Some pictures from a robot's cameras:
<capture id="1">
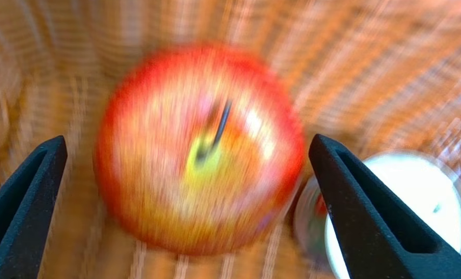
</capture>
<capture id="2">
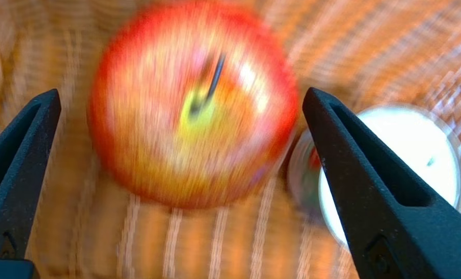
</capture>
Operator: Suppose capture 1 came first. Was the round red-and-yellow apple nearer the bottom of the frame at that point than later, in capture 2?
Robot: yes
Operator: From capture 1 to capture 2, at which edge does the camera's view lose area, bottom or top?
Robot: top
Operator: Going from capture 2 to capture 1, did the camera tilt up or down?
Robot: up
